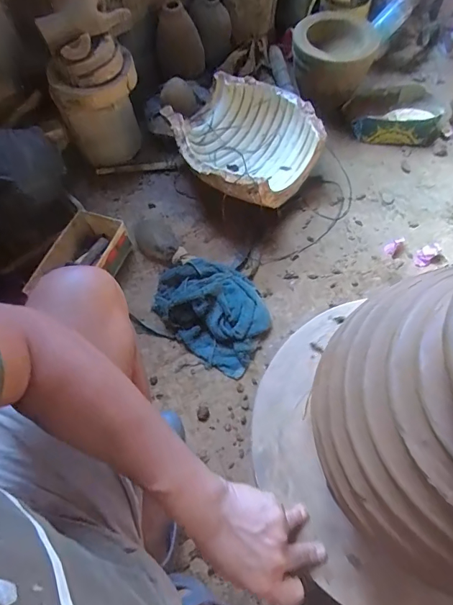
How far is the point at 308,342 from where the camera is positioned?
1.863 feet

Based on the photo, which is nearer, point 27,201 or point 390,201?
point 27,201

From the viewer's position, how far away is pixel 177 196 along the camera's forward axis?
41.46 inches

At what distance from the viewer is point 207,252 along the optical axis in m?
0.994

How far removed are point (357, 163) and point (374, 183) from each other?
7.2 cm

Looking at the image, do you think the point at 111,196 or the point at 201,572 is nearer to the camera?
the point at 201,572

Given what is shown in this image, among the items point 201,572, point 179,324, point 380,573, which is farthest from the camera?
point 179,324

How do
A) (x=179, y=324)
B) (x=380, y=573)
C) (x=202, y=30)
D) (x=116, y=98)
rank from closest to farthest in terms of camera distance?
(x=380, y=573) < (x=179, y=324) < (x=116, y=98) < (x=202, y=30)

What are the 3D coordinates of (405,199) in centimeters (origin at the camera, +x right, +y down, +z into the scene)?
(45.2, -25.9, 101.0)

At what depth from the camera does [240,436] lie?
781 millimetres

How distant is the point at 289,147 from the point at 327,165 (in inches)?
4.67

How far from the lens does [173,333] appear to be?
0.876 m

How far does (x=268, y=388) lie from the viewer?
0.549 meters

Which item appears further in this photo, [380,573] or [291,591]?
[380,573]

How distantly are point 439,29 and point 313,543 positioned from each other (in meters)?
1.429

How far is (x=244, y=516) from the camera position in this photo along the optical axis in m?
0.398

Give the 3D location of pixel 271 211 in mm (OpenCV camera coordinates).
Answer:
(111, -226, 995)

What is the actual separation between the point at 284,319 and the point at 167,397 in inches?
11.89

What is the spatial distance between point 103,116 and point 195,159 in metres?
0.301

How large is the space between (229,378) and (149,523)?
32.0cm

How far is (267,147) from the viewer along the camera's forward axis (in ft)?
3.436

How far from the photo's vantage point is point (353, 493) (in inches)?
12.99

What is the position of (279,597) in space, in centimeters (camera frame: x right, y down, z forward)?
(5.2, 29.0, 39.0)
